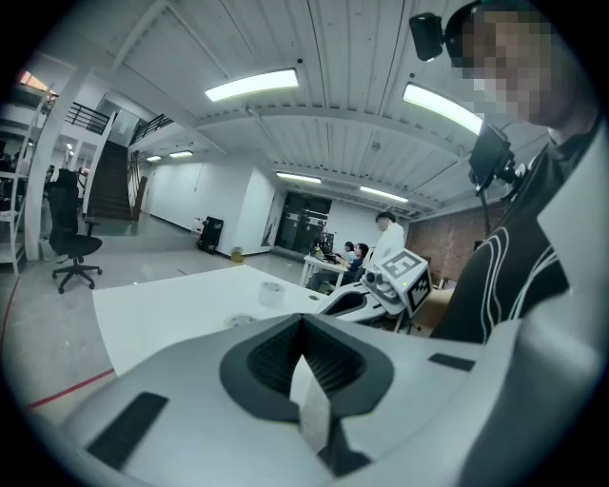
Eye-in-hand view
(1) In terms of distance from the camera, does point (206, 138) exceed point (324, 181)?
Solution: No.
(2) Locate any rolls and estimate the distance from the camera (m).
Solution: (271, 293), 0.5m
